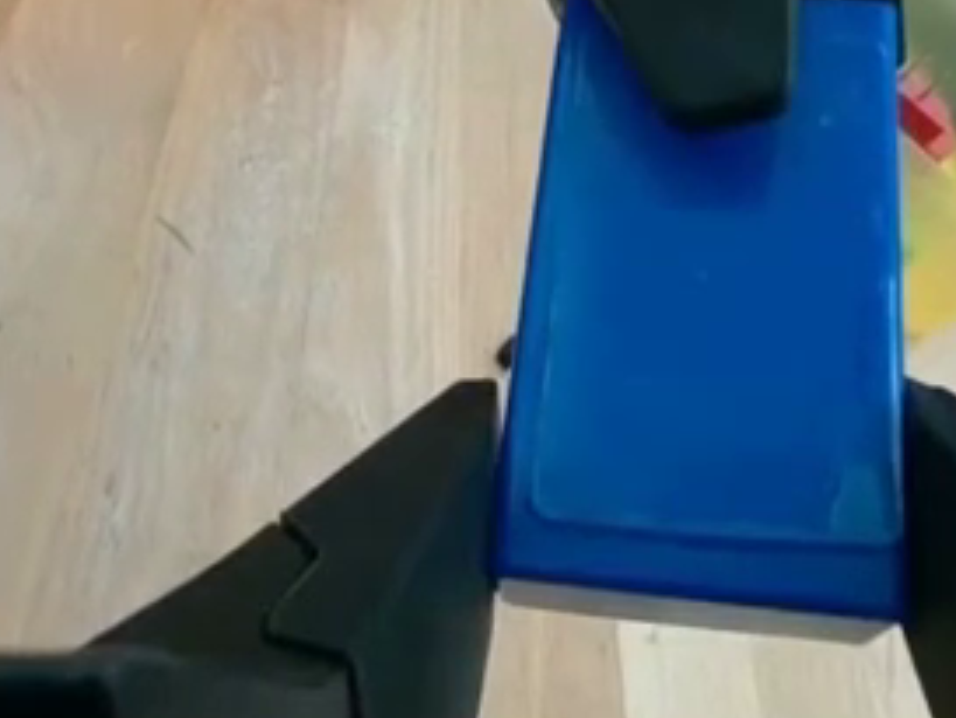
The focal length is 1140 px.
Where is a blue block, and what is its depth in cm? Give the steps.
Position in the image: (702, 415)
Edges: (522, 301), (897, 310)
Apparent span = sqrt((897 - 522)^2 + (310 - 301)^2) = 375 px
Real span: about 3.3 cm
Distance = focal length * real span / apparent span = 1140 * 3.3 / 375 = 10.0 cm
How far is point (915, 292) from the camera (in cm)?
47.9
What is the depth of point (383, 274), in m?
0.323
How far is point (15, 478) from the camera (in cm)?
22.4
